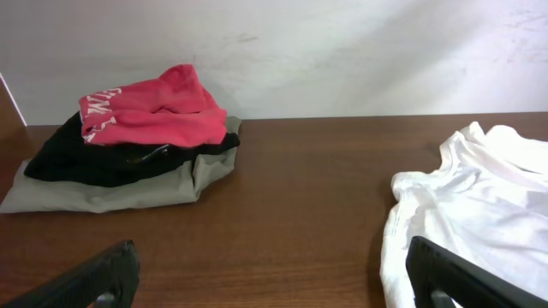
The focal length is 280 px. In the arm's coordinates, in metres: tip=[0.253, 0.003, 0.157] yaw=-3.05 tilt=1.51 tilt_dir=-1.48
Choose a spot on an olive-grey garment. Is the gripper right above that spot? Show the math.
Olive-grey garment: at (112, 196)
Spot straight below the gripper: below the image
Error right in the image ~ -0.220 m
Error up in the image ~ 0.227 m
Image right, in the arm's axes = (cos(yaw), sin(yaw)) = (cos(-3.05), sin(-3.05)) = (-0.996, -0.091)
Image up, in the arm's axes = (-sin(yaw), cos(yaw)) = (0.091, -0.996)
Move = error right * image right + error up * image up = -0.220 * (-0.996, -0.091) + 0.227 * (0.091, -0.996) = (0.240, -0.206) m
New position = tip + move = (0.253, 0.003) + (0.240, -0.206) = (0.493, -0.203) m
Length of the move = sqrt(0.240**2 + (-0.206)**2) = 0.316 m
Lined up (within 0.02 m)? 0.316 >= 0.02, so no
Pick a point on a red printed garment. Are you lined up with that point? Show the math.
Red printed garment: at (151, 115)
Spot straight below the gripper: below the image
Error right in the image ~ -0.185 m
Error up in the image ~ 0.318 m
Image right, in the arm's axes = (cos(yaw), sin(yaw)) = (cos(-3.05), sin(-3.05)) = (-0.996, -0.091)
Image up, in the arm's axes = (-sin(yaw), cos(yaw)) = (0.091, -0.996)
Move = error right * image right + error up * image up = -0.185 * (-0.996, -0.091) + 0.318 * (0.091, -0.996) = (0.213, -0.300) m
New position = tip + move = (0.253, 0.003) + (0.213, -0.300) = (0.466, -0.297) m
Length of the move = sqrt(0.213**2 + (-0.300)**2) = 0.368 m
Lined up (within 0.02 m)? 0.368 >= 0.02, so no
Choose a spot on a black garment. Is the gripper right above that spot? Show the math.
Black garment: at (86, 167)
Spot straight below the gripper: below the image
Error right in the image ~ -0.267 m
Error up in the image ~ 0.261 m
Image right, in the arm's axes = (cos(yaw), sin(yaw)) = (cos(-3.05), sin(-3.05)) = (-0.996, -0.091)
Image up, in the arm's axes = (-sin(yaw), cos(yaw)) = (0.091, -0.996)
Move = error right * image right + error up * image up = -0.267 * (-0.996, -0.091) + 0.261 * (0.091, -0.996) = (0.290, -0.236) m
New position = tip + move = (0.253, 0.003) + (0.290, -0.236) = (0.543, -0.233) m
Length of the move = sqrt(0.290**2 + (-0.236)**2) = 0.374 m
Lined up (within 0.02 m)? 0.374 >= 0.02, so no
